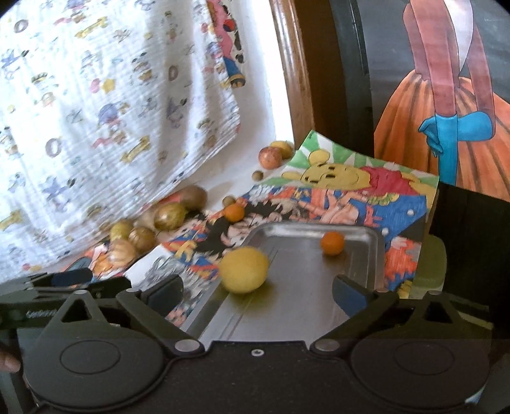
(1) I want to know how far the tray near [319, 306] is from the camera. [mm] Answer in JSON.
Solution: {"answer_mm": 250}
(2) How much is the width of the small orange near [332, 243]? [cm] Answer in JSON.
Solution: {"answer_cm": 3.4}
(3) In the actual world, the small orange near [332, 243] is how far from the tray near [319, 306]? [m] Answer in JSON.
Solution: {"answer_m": 0.090}
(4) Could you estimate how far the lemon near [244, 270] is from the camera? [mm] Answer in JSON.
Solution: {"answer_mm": 271}
